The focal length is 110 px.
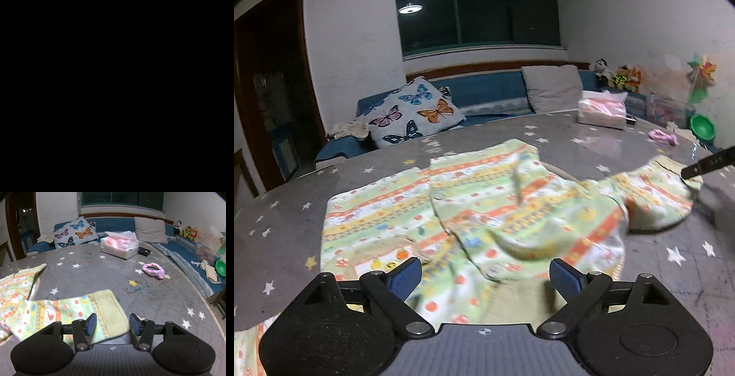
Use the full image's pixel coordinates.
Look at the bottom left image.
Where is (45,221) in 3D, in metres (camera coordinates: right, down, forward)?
(-1.236, -1.262, 1.321)

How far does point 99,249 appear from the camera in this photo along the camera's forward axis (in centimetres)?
41.4

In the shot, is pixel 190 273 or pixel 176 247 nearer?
pixel 190 273

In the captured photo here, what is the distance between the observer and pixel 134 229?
1.601 m

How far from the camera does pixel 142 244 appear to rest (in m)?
0.482

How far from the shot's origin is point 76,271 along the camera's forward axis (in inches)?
11.60

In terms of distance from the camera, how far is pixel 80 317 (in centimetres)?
16.7

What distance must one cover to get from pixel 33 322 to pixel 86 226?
5.022ft

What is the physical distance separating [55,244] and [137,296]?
1.441m

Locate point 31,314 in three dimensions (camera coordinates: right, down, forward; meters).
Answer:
(-0.170, 0.052, 0.167)

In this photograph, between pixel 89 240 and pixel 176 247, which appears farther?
pixel 176 247

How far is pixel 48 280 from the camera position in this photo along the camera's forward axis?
267 mm

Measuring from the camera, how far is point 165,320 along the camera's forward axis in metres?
0.176

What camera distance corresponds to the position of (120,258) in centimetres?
35.2

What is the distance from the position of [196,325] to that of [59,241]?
1.559 meters

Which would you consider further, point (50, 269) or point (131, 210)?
point (131, 210)

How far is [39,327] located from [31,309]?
52mm
